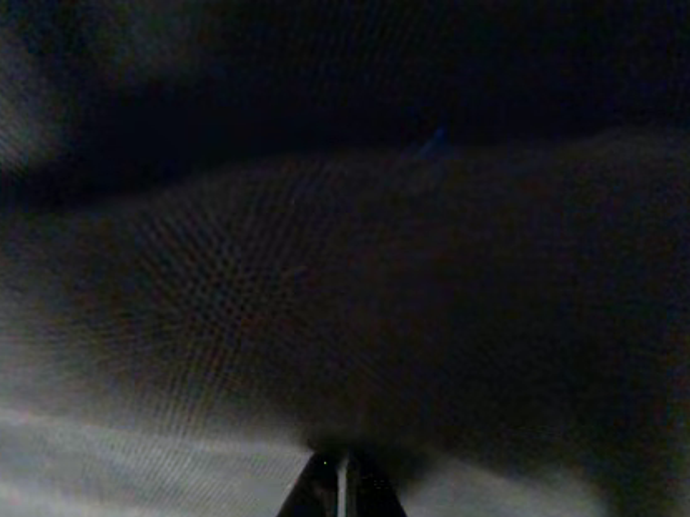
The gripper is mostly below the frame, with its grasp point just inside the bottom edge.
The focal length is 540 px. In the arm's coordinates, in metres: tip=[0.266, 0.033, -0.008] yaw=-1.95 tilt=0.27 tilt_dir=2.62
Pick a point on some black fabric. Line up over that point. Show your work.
Black fabric: pixel (459, 235)
Where the gripper would land: (342, 474)
Gap right in the image ~ 0.014 m
Gap up in the image ~ 0.051 m
Image right, in the arm's axes = (cos(yaw), sin(yaw)) = (cos(-1.95), sin(-1.95)) = (-0.370, -0.929)
Image up, in the arm's axes = (-sin(yaw), cos(yaw)) = (0.929, -0.370)
Move = gap right * image right + gap up * image up = 0.014 * (-0.370, -0.929) + 0.051 * (0.929, -0.370) = (0.042, -0.032) m
Goal = tip + move = (0.266, 0.033) + (0.042, -0.032) = (0.308, 0.001) m
Distance to move = sqrt(0.042**2 + (-0.032)**2) = 0.053 m
Lined up already (within 0.02 m)? 0.053 >= 0.02, so no
